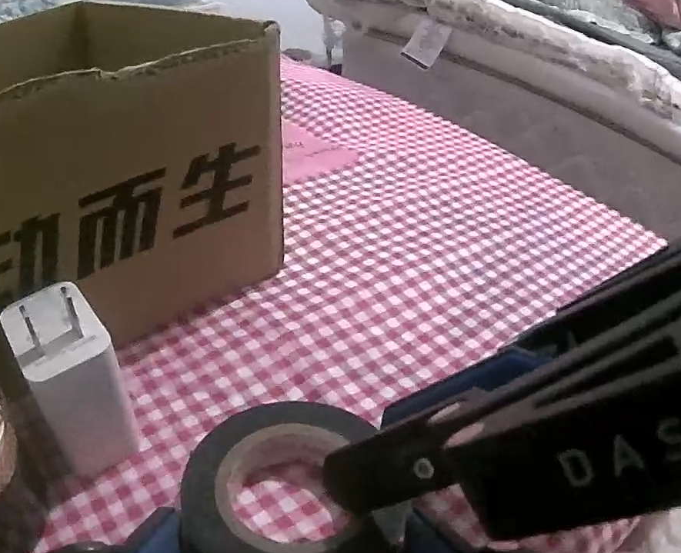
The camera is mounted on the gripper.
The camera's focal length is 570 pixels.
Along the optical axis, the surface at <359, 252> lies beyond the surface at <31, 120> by 13.4 centimetres.
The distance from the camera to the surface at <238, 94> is 20.2 centimetres.
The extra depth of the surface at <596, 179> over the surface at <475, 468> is 53.7 centimetres.
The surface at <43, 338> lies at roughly 15.6 centimetres from the camera.
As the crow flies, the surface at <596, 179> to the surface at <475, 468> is 62.3 centimetres.
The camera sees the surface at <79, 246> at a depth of 18.6 centimetres.
